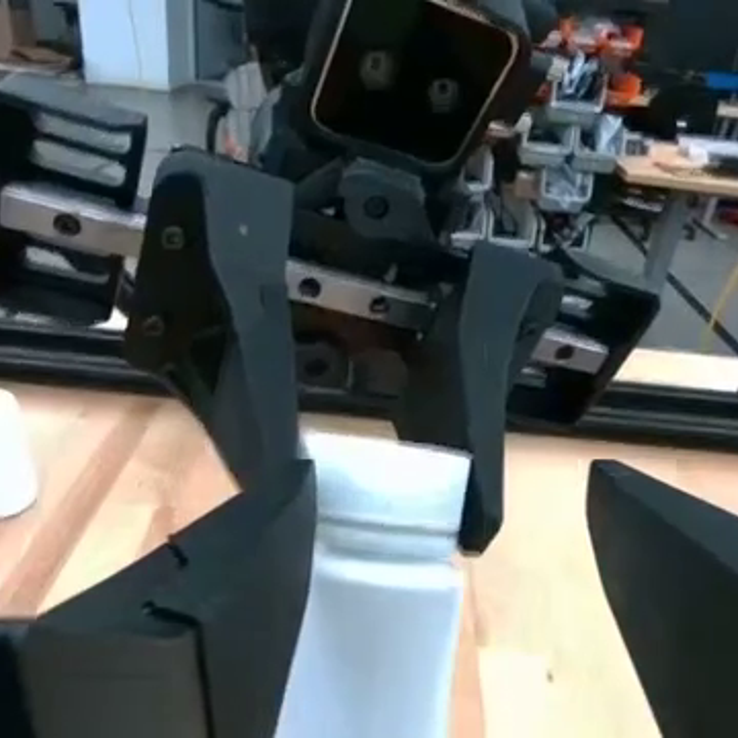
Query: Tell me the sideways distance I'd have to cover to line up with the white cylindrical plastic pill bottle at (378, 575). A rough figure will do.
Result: left by 1 centimetre
